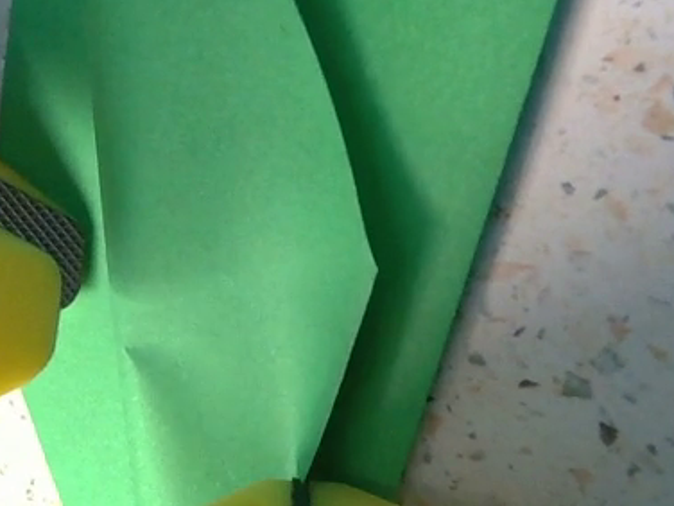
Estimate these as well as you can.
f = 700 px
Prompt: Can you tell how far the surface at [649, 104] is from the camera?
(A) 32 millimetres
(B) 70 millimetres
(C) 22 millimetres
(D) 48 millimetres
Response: (B)

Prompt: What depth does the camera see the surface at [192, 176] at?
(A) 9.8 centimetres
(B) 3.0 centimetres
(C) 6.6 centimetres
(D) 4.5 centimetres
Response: (A)

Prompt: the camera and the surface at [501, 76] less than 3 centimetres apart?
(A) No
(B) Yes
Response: (A)

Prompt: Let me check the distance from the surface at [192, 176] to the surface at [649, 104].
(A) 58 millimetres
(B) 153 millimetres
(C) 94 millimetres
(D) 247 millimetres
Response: (A)

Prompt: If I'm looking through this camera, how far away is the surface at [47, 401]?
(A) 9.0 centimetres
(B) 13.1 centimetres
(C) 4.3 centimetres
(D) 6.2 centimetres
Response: (B)

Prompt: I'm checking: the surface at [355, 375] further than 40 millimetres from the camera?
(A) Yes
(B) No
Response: (A)

